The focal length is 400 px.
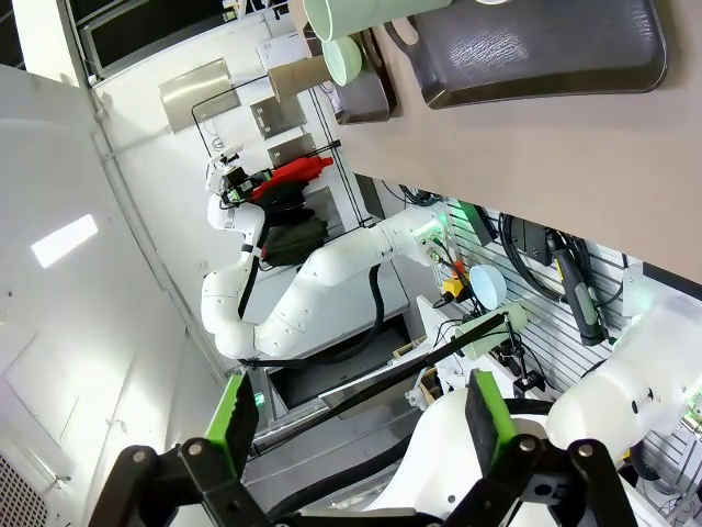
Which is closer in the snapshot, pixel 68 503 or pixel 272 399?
pixel 68 503

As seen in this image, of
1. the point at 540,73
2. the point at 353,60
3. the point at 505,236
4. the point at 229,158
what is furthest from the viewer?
the point at 229,158

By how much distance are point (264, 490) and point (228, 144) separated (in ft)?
12.948

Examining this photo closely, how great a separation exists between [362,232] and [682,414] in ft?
2.906

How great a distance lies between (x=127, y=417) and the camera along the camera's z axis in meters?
2.262

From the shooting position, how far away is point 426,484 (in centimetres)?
36.8

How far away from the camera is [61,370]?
178.2cm

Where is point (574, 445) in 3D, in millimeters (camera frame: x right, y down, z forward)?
(61, 48, 90)

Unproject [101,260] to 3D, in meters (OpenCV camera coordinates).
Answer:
(-2.084, -0.073, 2.842)

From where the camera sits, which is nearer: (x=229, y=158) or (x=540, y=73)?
(x=540, y=73)

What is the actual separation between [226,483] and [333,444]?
4.794 meters

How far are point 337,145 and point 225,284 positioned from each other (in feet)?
11.443

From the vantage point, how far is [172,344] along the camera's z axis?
12.231 ft

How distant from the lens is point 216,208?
112.3 centimetres

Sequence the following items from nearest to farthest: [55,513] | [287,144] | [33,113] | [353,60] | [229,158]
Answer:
[353,60]
[229,158]
[55,513]
[33,113]
[287,144]

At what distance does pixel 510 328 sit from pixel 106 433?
2.305 metres

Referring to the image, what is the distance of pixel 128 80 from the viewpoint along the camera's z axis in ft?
11.299

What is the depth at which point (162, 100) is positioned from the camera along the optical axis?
3642mm

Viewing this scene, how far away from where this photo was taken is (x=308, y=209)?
452.2cm

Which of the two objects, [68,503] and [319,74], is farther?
[68,503]

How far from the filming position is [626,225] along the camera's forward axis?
317 mm

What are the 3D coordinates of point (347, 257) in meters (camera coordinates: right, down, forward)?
(-0.016, -0.032, 1.062)

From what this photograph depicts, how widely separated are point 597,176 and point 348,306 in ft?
14.609
